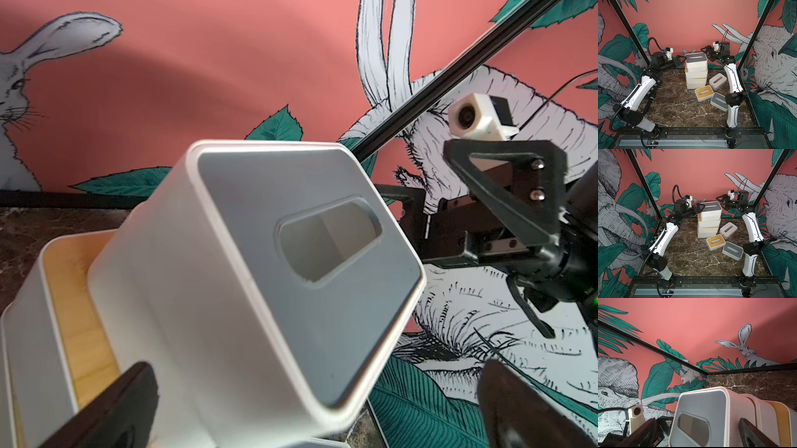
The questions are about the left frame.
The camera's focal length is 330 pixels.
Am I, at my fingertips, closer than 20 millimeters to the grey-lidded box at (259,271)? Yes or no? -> No.
